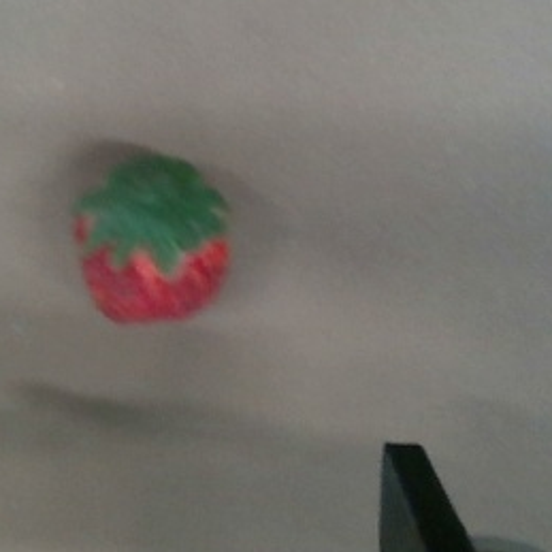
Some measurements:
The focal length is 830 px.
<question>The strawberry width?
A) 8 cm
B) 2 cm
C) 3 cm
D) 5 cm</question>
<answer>C</answer>
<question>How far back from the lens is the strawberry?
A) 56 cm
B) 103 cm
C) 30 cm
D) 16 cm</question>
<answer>D</answer>
